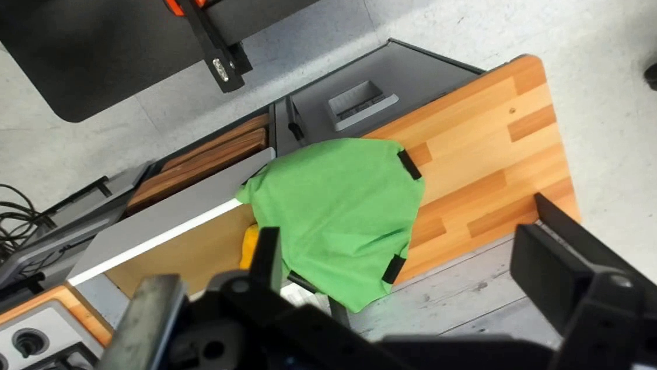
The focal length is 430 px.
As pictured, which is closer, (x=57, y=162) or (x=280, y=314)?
(x=280, y=314)

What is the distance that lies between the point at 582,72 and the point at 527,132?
679 millimetres

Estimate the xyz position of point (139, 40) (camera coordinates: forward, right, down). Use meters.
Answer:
(0.363, -0.160, -0.122)

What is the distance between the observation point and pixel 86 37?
1.179 ft

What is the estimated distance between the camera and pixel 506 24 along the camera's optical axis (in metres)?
1.022

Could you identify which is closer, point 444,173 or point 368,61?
point 444,173

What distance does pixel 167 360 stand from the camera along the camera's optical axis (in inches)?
3.43

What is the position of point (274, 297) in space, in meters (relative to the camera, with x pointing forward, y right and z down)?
(0.107, -0.014, 0.028)

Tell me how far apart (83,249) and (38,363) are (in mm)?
180

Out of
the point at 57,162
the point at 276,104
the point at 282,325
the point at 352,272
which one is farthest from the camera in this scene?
the point at 57,162

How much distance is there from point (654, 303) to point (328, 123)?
581 millimetres

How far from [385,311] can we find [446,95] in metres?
0.321

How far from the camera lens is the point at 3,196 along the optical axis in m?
1.129

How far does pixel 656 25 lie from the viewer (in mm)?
1057

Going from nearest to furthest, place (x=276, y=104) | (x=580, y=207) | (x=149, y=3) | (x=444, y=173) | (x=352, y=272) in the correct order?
(x=149, y=3), (x=444, y=173), (x=352, y=272), (x=276, y=104), (x=580, y=207)

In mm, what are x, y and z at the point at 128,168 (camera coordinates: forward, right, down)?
(1117, -522, -44)

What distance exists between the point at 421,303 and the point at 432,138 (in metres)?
0.239

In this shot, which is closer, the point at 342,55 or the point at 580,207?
the point at 342,55

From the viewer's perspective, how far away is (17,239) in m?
1.153

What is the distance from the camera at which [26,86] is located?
1030 mm

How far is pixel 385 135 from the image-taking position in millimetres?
552

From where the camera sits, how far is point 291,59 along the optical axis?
39.97 inches

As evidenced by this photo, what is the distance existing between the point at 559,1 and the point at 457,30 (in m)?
0.244
